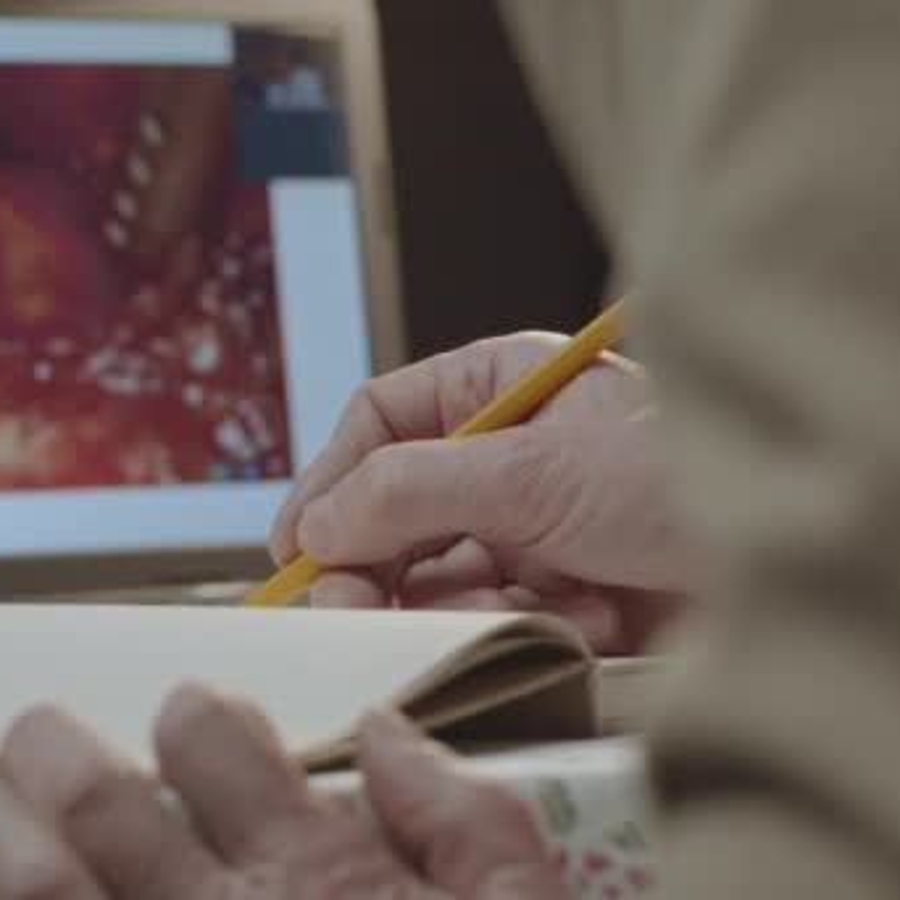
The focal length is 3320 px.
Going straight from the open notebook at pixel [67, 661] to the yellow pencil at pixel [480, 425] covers 237mm.
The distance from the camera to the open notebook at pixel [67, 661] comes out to 629mm.
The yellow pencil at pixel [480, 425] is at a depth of 842mm.
